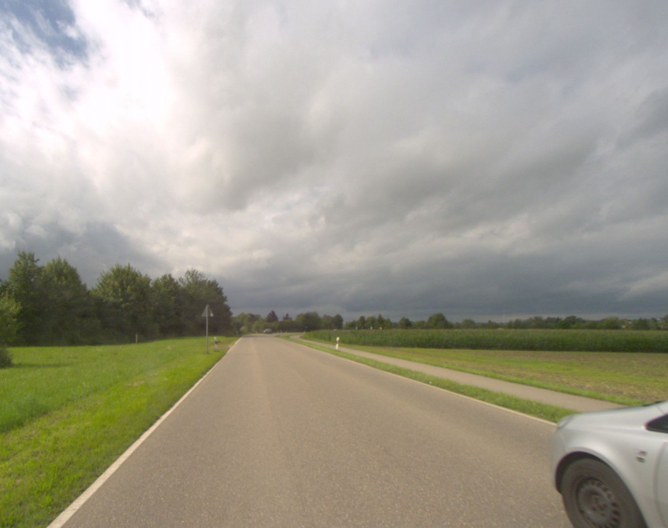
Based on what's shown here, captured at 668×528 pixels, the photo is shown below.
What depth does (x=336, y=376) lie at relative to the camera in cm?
1346

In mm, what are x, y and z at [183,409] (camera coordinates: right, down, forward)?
(-3160, 2991, 7683)

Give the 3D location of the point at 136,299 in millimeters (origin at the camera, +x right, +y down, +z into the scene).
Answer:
(-26136, 4223, 49273)

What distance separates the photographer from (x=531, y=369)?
27.5 meters

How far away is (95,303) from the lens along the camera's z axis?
44.5 metres

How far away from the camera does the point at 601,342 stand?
2411 inches

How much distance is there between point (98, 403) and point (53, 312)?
4155 centimetres

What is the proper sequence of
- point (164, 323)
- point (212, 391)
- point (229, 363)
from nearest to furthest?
point (212, 391) → point (229, 363) → point (164, 323)

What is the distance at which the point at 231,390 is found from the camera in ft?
33.2

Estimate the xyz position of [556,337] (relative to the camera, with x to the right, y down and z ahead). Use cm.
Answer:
(2901, 1042, 6143)

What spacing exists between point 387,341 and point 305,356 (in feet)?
128

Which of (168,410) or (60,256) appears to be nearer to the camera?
(168,410)

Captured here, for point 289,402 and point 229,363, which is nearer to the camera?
point 289,402

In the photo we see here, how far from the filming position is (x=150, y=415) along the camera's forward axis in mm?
6727

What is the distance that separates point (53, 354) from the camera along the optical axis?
82.9ft

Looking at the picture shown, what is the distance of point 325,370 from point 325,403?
6900 millimetres

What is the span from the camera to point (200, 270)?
72.3 metres

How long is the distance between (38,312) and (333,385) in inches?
1645

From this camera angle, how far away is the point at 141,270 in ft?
174

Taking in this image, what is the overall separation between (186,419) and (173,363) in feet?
44.4

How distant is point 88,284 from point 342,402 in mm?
48380

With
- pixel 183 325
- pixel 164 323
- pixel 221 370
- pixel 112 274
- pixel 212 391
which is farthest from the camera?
pixel 183 325

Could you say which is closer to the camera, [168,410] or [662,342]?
[168,410]
